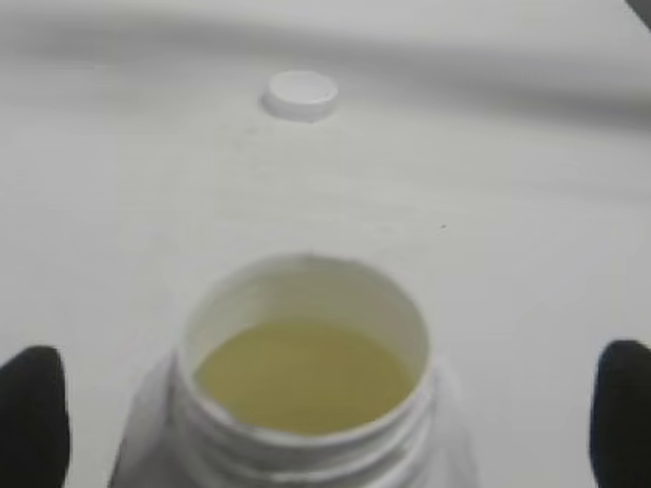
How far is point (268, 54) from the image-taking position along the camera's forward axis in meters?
0.466

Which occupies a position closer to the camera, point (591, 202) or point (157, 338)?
point (157, 338)

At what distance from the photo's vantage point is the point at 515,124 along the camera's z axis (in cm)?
41.9

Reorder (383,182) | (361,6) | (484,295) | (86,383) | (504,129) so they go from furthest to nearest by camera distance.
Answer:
(361,6) > (504,129) > (383,182) > (484,295) > (86,383)

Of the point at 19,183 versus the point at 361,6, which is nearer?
the point at 19,183

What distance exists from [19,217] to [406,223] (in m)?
0.166

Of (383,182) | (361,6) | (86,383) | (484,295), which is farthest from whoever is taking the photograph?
(361,6)

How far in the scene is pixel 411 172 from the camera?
371 millimetres

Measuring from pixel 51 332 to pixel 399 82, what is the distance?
0.852 ft

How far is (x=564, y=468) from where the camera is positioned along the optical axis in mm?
246

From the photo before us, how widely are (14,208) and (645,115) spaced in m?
0.342

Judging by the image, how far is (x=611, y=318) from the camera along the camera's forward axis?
302 millimetres

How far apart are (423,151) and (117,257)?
16.7 centimetres

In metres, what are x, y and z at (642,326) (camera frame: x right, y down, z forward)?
(0.121, 0.031, 0.300)

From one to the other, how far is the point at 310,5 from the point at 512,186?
24.2 cm

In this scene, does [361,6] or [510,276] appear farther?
[361,6]

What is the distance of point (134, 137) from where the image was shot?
377mm

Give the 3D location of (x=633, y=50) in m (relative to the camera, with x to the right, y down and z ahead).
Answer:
(0.209, -0.132, 0.514)

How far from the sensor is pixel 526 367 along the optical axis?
277 millimetres

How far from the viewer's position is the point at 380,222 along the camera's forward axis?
0.338 meters

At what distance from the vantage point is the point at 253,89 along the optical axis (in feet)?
1.404

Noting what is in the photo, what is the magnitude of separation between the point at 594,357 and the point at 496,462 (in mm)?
65

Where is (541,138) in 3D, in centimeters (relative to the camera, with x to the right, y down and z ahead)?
(11.6, -5.7, 40.9)
